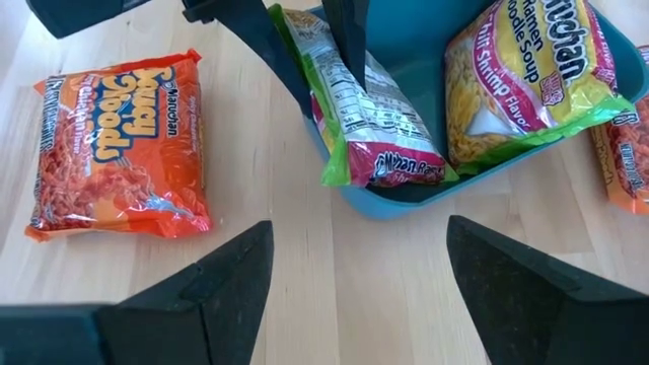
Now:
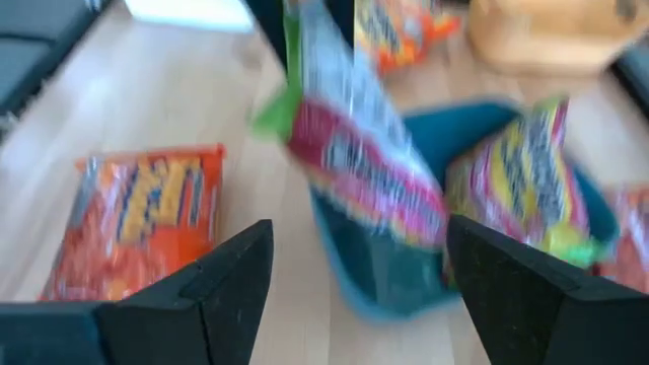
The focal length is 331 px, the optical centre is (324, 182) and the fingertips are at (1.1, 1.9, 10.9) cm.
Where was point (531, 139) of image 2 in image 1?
out of view
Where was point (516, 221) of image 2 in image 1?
[529, 88]
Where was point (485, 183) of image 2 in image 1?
[491, 54]
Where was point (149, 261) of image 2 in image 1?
[133, 176]
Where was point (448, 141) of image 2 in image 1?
[446, 19]
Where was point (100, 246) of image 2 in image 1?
[79, 168]
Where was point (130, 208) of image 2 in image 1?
[102, 124]
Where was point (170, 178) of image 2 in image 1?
[141, 90]
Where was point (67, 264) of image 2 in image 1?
[48, 189]
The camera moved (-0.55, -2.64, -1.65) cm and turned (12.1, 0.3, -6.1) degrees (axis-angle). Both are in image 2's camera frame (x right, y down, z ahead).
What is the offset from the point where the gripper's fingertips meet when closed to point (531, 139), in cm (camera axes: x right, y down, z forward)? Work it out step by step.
Match in image 1: out of view, so can't triangulate
Depth ~ 22.7 cm
Right of the camera ~ 14.4 cm
Down from the camera ~ -3.0 cm
From the fingertips = (right, down, depth) - fingertips = (14.4, -3.0, 22.7) - (1.1, 1.9, 10.9) = (13.3, -4.9, 11.8) cm
Would closing now pinch that exact spot? no
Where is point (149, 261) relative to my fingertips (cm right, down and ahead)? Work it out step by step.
Match in image 1: (133, 176)
Lens distortion: small
Corrected for the turn = (133, 176) rotated by (-12.1, -0.3, 6.1) degrees = (126, 226)
Shift in y = 226 - 261 = -35 px
Pixels from centre = 226 - 182 = 44 px
Depth = (focal length * move down - pixels from centre * move ahead) / shift = (331 * (-2.64) - 44 * (-1.65)) / (-35) = (-873.84 - (-72.6)) / (-35) = -801.24 / (-35) = 22.9 cm
Right of the camera = (x - centre x) * depth / focal length = (149 - 324) * 22.9 / 331 = -12.1 cm
Down from the camera = (y - centre y) * depth / focal length = (261 - 182) * 22.9 / 331 = 5.5 cm
From the fingertips = (right, down, depth) - fingertips = (-12.1, 5.5, 22.9) - (1.1, 1.9, 10.9) = (-13.2, 3.6, 12.0) cm
Would closing now pinch that exact spot? no
